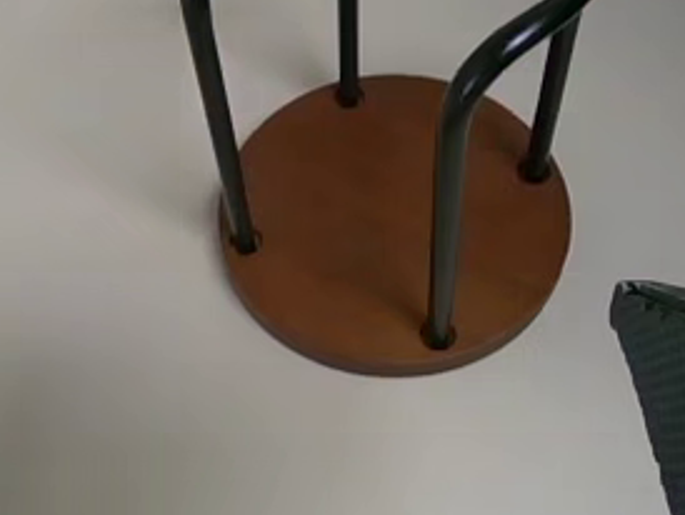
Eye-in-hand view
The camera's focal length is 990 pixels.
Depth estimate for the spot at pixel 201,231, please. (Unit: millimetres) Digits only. 302
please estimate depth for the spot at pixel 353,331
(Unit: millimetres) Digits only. 281
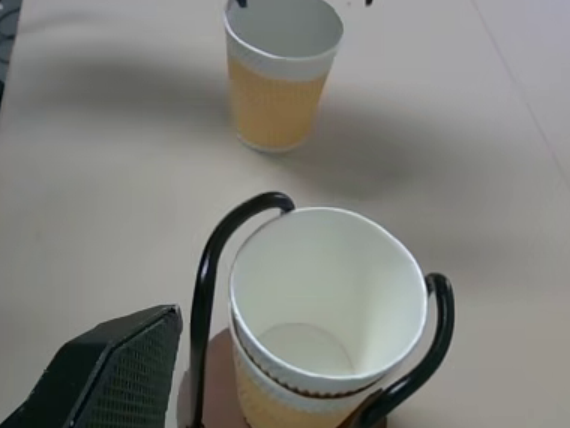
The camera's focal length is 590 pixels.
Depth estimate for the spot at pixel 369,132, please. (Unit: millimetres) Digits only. 437
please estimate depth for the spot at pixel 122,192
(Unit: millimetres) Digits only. 374
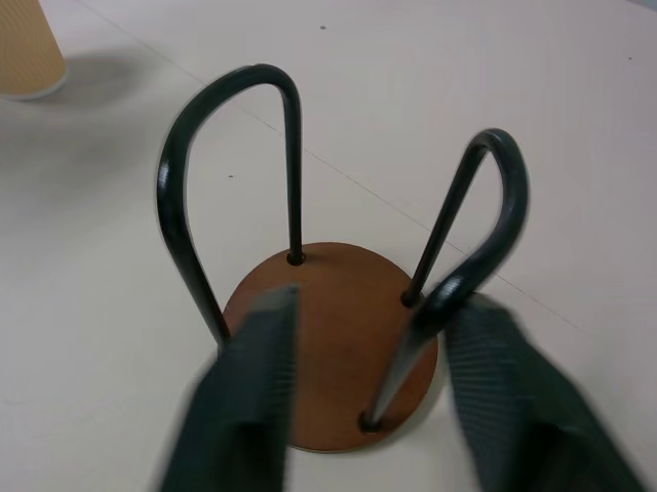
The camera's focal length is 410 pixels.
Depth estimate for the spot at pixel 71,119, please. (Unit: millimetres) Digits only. 294
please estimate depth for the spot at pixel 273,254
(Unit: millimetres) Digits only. 226
